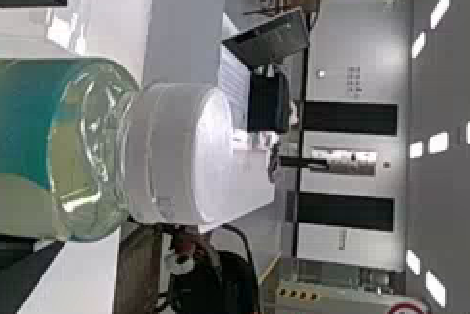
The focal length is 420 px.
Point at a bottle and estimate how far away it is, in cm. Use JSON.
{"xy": [29, 133], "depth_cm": 11.2}
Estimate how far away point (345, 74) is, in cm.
720.3
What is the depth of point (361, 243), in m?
7.21
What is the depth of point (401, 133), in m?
7.22
